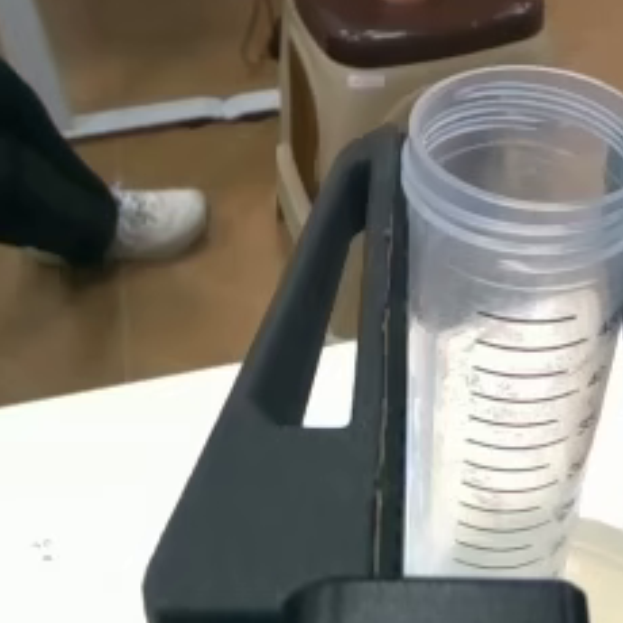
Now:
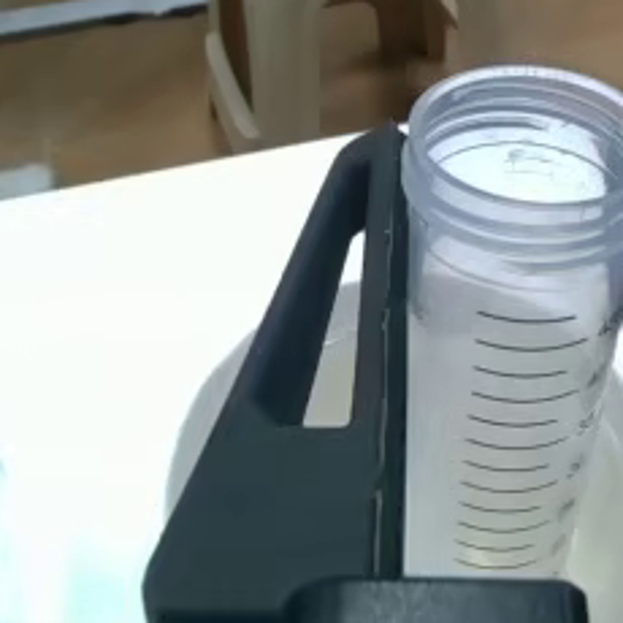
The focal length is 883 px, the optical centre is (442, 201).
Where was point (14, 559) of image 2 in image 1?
out of view
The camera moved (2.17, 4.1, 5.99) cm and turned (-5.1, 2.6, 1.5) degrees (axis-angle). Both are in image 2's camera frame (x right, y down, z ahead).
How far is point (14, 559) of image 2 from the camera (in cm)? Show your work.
Same point in image 1: out of view, so can't triangulate
Depth ≈ 20.9 cm
